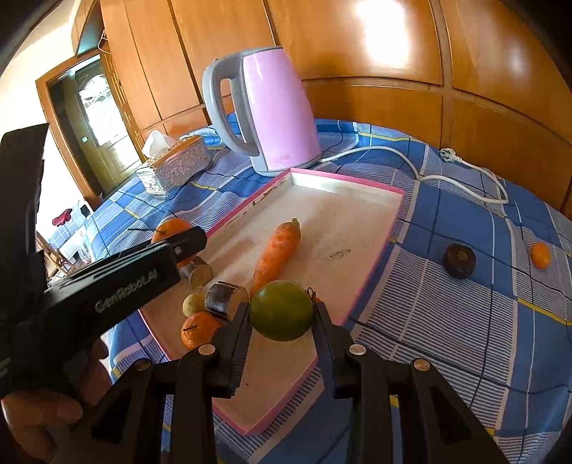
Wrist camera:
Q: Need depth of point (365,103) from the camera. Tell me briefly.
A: Approximately 15.1 inches.
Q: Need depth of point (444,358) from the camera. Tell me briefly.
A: Approximately 5.0 inches.
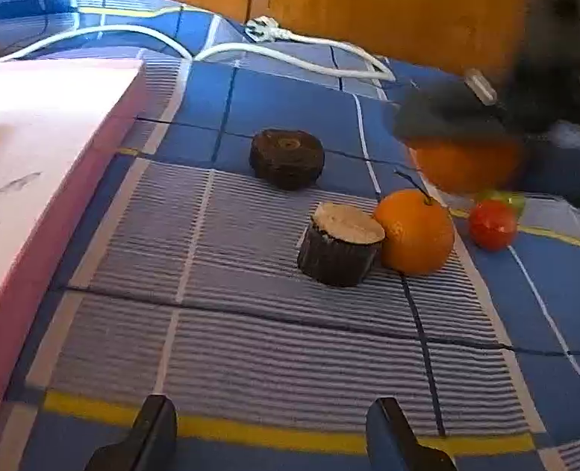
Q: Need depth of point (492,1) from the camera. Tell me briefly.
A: Approximately 18.7 inches.
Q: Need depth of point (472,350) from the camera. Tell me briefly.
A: Approximately 6.7 inches.
